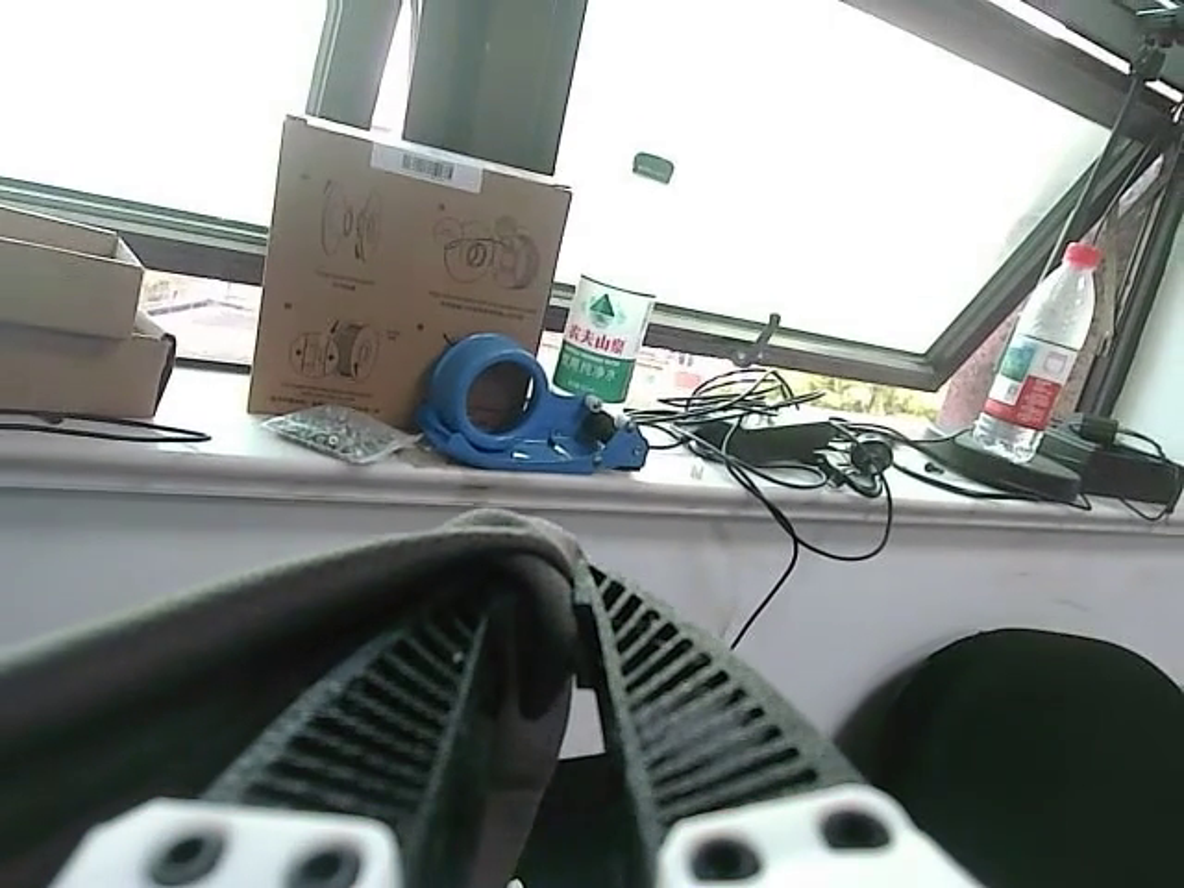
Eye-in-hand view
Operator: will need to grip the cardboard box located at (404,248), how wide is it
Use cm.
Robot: Around 16.8 cm, I'd say.
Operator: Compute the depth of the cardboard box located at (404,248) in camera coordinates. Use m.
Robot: Approximately 0.507 m.
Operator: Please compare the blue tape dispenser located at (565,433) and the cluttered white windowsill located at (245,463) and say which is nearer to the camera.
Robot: The cluttered white windowsill, it seems.
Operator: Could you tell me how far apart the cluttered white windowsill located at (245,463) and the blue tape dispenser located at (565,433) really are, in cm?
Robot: Somewhere around 20.6 cm.
